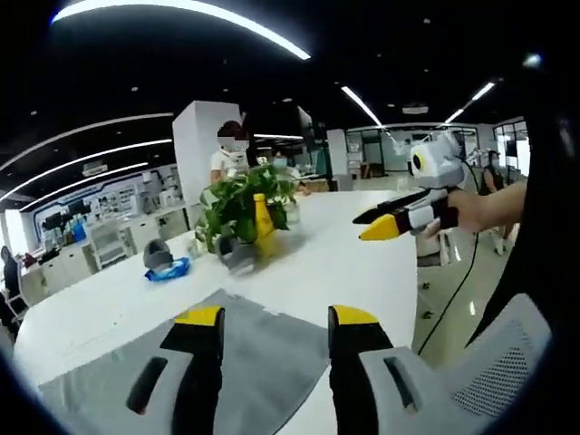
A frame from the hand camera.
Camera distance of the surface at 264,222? 59 cm
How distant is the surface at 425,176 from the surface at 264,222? 46 cm
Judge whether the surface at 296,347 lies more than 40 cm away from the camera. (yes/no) no
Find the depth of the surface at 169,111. 290 cm
